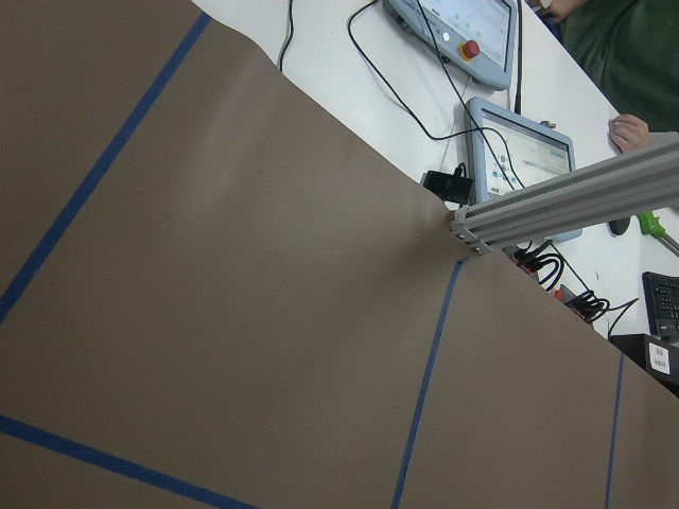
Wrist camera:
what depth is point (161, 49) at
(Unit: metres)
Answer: roughly 0.452 m
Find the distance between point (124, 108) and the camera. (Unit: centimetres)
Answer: roughly 42.3 cm
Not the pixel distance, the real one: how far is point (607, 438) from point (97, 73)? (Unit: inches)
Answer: roughly 32.2 in
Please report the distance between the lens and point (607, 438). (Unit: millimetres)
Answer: roughly 747 mm
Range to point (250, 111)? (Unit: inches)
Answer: roughly 19.4 in
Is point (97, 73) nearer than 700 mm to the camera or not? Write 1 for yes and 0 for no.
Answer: 1
